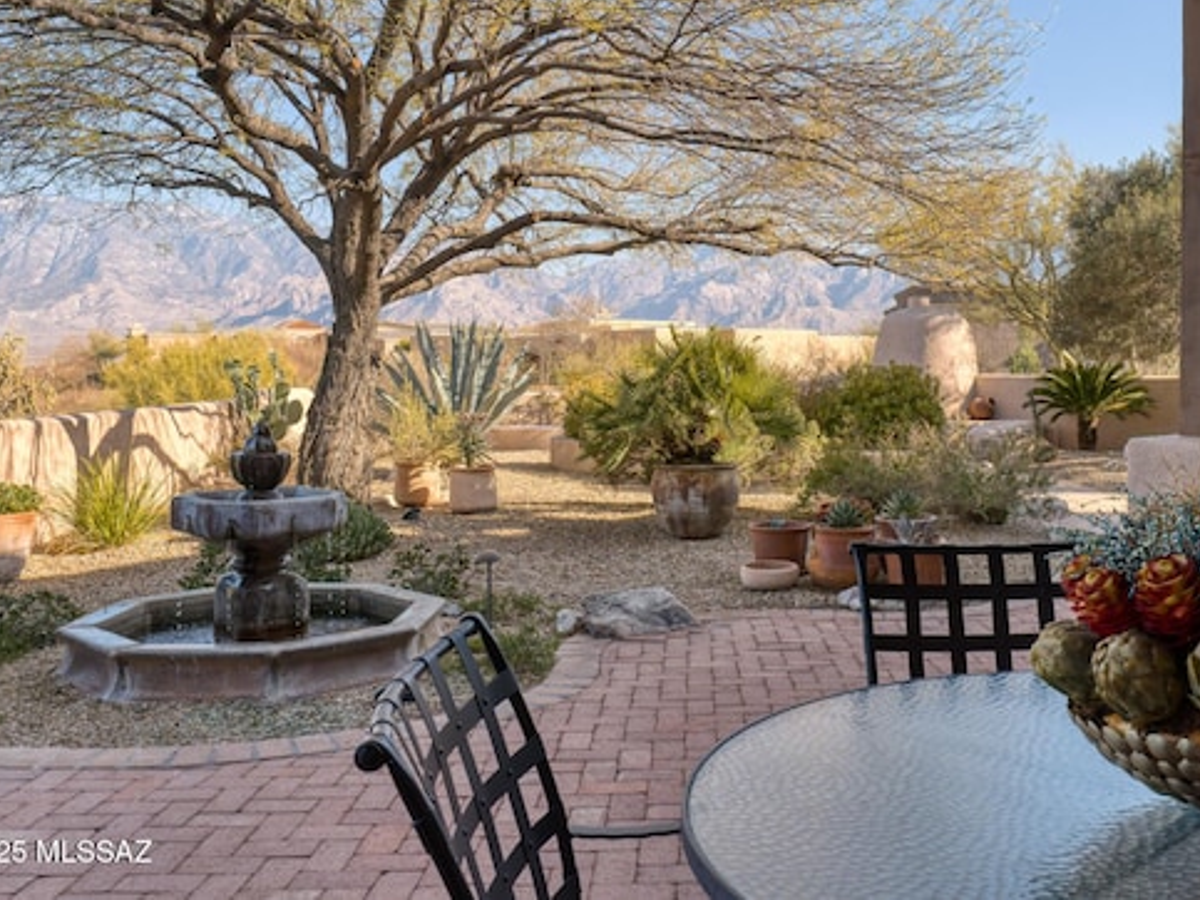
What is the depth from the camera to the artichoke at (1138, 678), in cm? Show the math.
Edges: (1138, 630), (1138, 725)
Actual size across the line of sight ≈ 9.5 cm
Size in the image = 725 - 630 = 95 px
Focal length ≈ 1180 px
Depth = focal length * actual size / size in the image = 1180 * 9.5 / 95 = 118.0 cm
